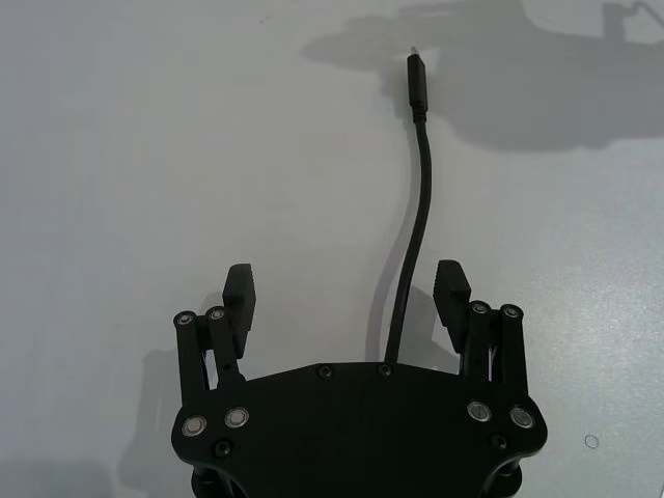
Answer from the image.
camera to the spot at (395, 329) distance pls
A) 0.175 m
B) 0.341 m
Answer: A
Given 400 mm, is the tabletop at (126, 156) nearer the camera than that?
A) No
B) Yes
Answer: B
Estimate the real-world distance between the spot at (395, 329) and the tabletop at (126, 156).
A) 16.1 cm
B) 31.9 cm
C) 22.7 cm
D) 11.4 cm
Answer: A
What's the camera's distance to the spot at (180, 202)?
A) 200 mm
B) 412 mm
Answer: A
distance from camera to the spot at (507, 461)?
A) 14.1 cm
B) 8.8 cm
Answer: B
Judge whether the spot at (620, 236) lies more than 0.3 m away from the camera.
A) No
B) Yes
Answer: A
